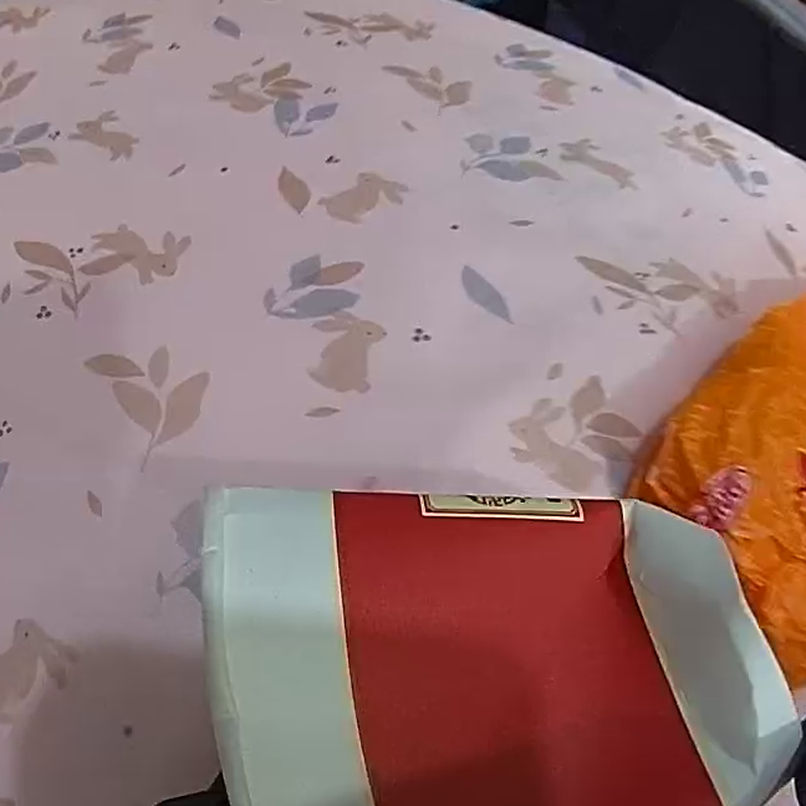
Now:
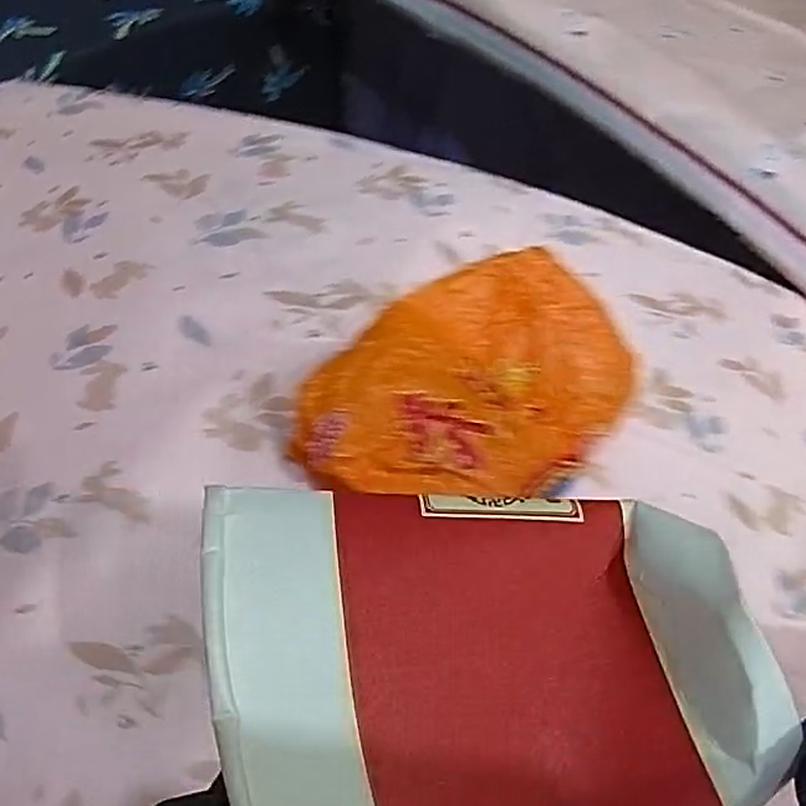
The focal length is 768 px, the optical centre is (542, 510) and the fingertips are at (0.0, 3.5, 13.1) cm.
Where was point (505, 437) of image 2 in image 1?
out of view
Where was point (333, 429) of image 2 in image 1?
[733, 495]
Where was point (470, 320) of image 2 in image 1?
out of view
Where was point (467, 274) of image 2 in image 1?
out of view
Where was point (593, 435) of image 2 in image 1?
out of view
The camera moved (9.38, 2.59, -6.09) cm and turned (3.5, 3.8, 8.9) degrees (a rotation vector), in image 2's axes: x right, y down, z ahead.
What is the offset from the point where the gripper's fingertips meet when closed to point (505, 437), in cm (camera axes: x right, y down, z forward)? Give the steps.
Match in image 1: out of view, so can't triangulate
Estimated depth ≈ 25.5 cm
Right of the camera = (x - centre x) · depth / focal length = (505 - 542) · 25.5 / 768 = -1.2 cm
Down from the camera = (y - centre y) · depth / focal length = (437 - 510) · 25.5 / 768 = -2.4 cm
Offset = (right, down, depth) - fingertips = (-1.2, -2.4, 25.5) - (0.0, 3.5, 13.1) = (-1.2, -5.9, 12.4) cm
Between the fingers? no
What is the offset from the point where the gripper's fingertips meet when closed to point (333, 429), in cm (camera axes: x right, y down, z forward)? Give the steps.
Match in image 1: (733, 495)
Lens distortion: small
With the camera's turn undone = (733, 495) rotated by (-3.5, -3.8, -8.9) degrees = (679, 517)
Shift in x = 679 - 333 = 346 px
Pixels from centre = 679 - 542 = 137 px
Depth = (focal length · move right - pixels from centre · move ahead) / shift = (768 · 9.38 - 137 · (-6.09)) / 346 = (7203.84 - (-834.33)) / 346 = 8038.17 / 346 = 23.2 cm
Right of the camera ≈ -6.5 cm
Down from the camera ≈ -2.5 cm
Offset = (right, down, depth) - fingertips = (-6.5, -2.5, 23.2) - (0.0, 3.5, 13.1) = (-6.5, -6.0, 10.1) cm
Between the fingers? no
